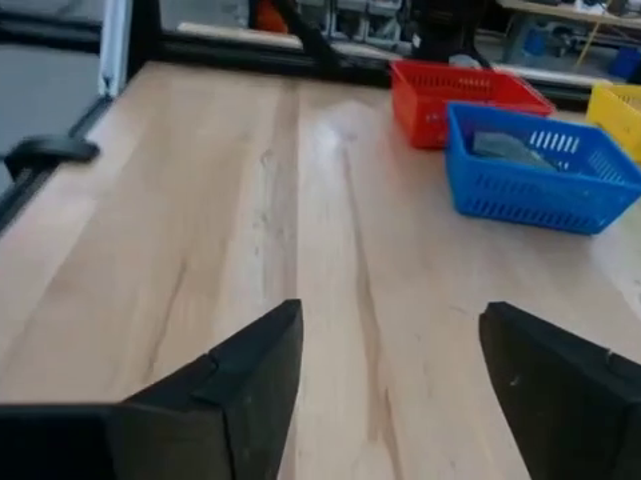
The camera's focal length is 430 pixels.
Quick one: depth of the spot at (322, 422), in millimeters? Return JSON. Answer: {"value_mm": 205}
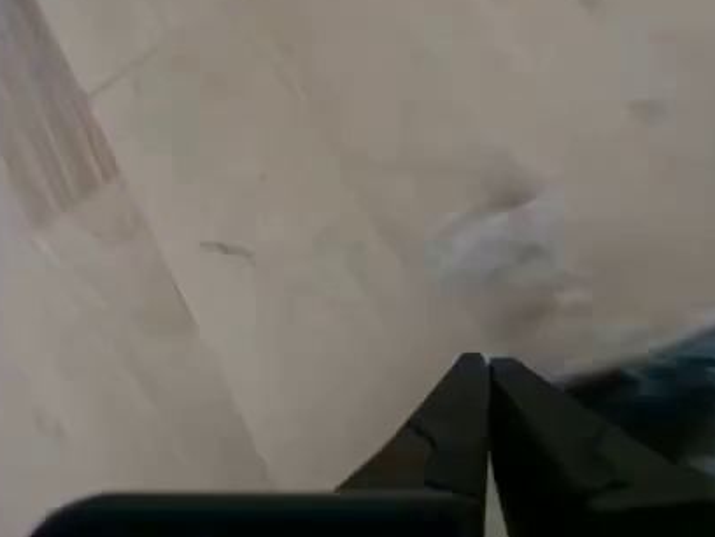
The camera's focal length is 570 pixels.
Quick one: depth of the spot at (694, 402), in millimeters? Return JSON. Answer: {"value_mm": 96}
